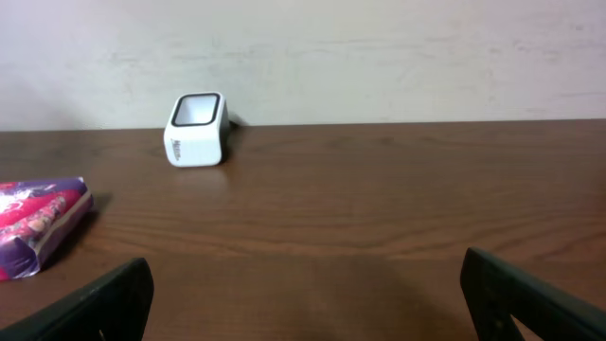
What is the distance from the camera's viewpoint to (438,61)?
1.760ft

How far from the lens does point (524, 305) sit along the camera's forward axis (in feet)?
0.226

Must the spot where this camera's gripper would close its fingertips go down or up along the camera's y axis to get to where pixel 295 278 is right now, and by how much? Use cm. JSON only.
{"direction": "down", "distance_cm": 7.2}

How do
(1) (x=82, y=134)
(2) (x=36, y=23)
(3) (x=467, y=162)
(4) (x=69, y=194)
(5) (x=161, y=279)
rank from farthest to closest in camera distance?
(1) (x=82, y=134)
(2) (x=36, y=23)
(3) (x=467, y=162)
(4) (x=69, y=194)
(5) (x=161, y=279)

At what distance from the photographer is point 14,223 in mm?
307

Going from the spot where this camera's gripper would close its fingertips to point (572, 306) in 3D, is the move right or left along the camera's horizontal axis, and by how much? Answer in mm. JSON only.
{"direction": "right", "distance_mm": 54}

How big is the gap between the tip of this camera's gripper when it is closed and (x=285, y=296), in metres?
0.204

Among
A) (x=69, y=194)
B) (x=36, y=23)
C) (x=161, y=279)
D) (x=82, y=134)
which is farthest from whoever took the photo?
(x=82, y=134)

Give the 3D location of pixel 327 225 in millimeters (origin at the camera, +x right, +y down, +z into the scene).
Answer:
(31, 66, 359)

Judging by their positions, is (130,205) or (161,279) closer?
(161,279)

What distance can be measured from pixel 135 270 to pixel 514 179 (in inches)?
18.45

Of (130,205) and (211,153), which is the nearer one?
(130,205)

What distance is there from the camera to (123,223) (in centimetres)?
38.7

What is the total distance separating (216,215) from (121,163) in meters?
0.255

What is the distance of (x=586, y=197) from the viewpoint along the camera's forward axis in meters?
0.372

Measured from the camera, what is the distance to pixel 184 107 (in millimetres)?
515

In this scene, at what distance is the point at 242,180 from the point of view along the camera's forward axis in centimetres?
45.4

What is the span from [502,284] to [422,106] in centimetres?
55.5

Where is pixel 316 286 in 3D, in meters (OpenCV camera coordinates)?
(0.016, 0.110, 0.289)

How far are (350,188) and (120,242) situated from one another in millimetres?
292

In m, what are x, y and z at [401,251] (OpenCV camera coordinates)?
(0.106, 0.085, 0.318)

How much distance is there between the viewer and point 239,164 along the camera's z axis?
1.633 ft

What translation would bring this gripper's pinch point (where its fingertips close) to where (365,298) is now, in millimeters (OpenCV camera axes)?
(58, 81, 179)

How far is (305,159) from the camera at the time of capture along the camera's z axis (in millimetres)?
496

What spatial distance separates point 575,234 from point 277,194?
1.104 feet

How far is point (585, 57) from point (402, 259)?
0.511 meters

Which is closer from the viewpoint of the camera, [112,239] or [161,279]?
[161,279]
